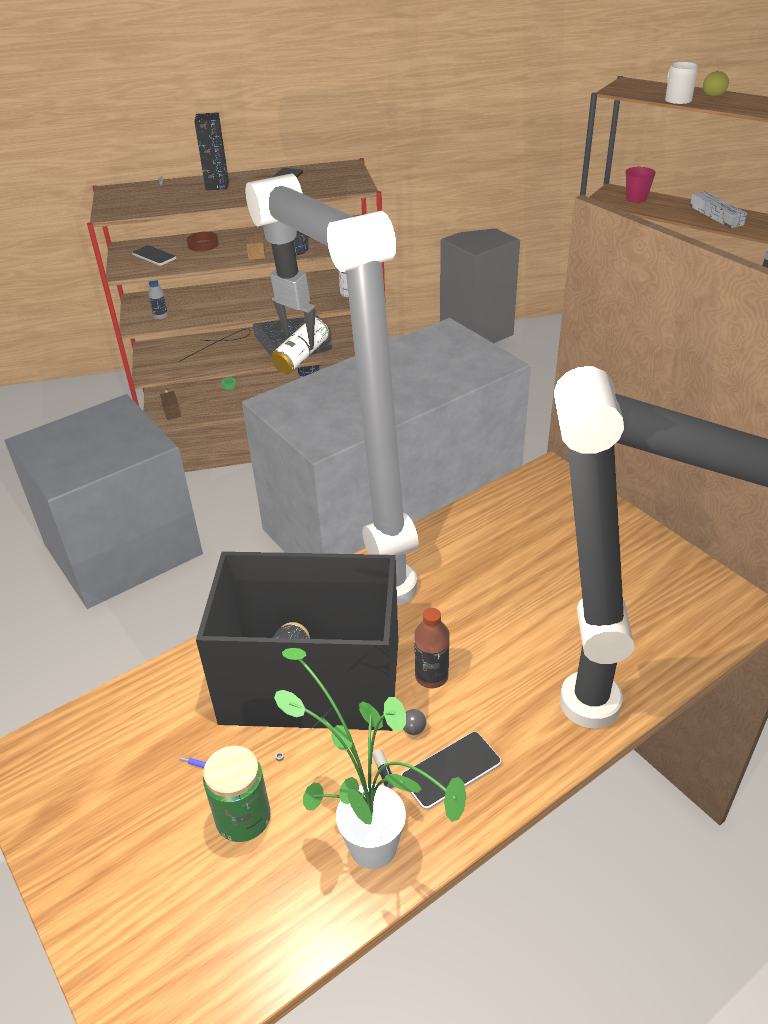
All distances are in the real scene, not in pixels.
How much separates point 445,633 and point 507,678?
0.165 meters

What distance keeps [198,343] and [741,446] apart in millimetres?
2419

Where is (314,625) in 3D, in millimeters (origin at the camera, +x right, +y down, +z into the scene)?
(-127, 208, 1623)

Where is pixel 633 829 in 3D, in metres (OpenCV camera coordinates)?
(0.602, 0.767, 2.139)

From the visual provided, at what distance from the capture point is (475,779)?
55.72 inches

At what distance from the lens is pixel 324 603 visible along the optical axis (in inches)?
62.31

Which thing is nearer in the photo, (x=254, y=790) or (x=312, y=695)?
(x=254, y=790)

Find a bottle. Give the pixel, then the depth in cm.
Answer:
(431, 650), 149.6 cm

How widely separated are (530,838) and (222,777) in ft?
3.629

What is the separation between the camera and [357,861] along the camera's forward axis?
131.0cm

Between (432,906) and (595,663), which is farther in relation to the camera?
(432,906)

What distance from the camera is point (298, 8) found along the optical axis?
10.065 feet

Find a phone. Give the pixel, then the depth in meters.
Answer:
(450, 764), 1.435 meters

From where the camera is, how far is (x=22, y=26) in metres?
2.944

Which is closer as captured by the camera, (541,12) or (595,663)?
(595,663)

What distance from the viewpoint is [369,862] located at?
1292mm

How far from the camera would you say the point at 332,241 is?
4.380 feet

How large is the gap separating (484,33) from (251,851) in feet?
9.858

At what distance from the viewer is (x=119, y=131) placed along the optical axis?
10.524 ft
